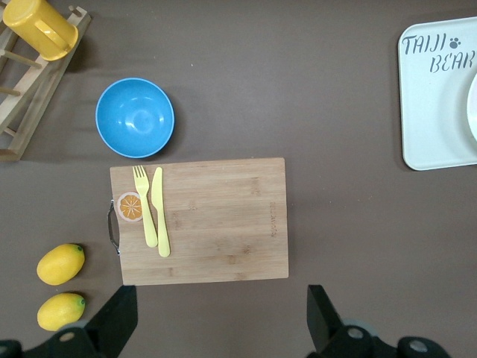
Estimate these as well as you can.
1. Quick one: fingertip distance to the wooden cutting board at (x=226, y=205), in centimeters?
39 centimeters, roughly.
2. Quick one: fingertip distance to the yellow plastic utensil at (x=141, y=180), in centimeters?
42 centimeters, roughly.
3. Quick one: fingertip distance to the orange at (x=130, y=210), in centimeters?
43 centimeters, roughly.
